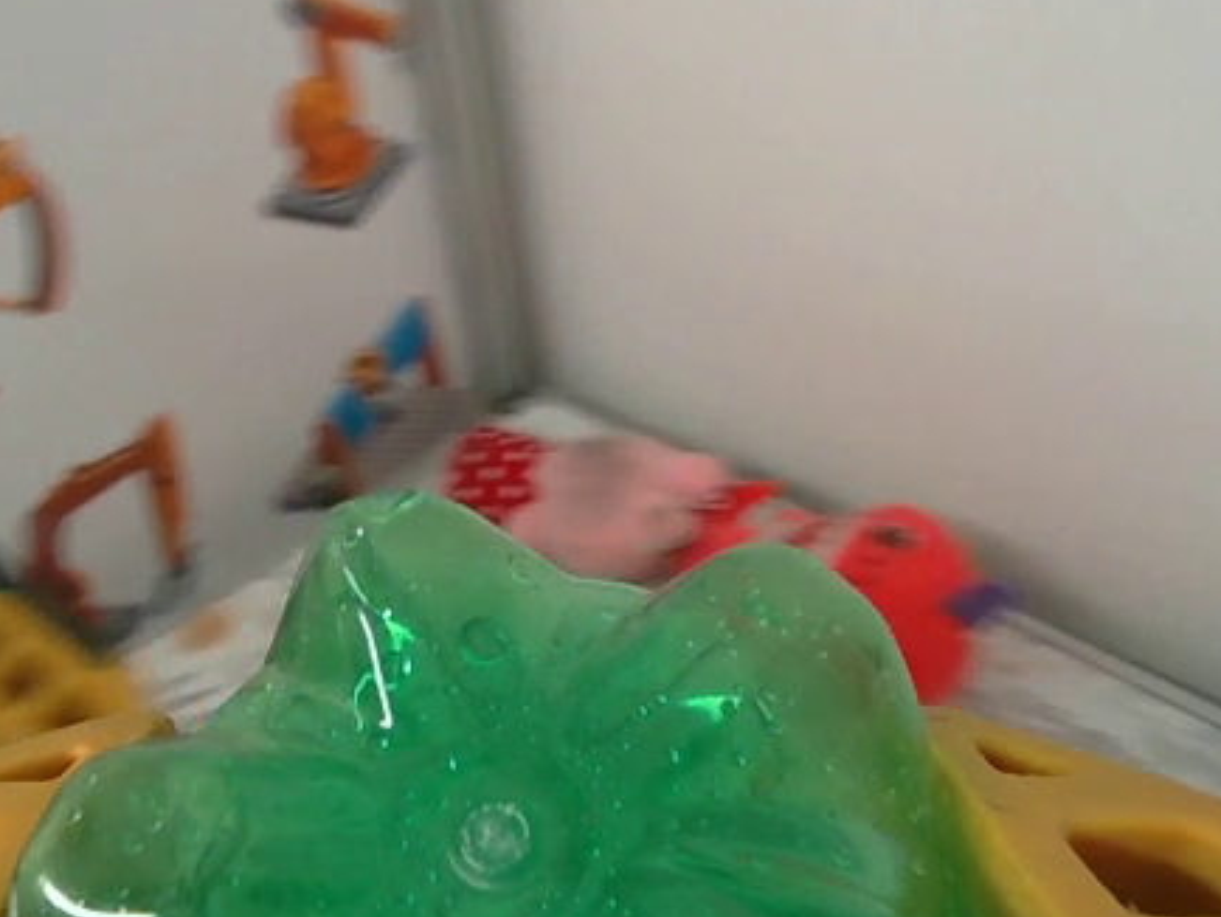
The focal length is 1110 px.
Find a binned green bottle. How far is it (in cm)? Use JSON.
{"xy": [507, 803], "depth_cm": 6.7}
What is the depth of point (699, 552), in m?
0.654
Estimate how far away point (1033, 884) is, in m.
0.066
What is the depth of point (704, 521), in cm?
67.3
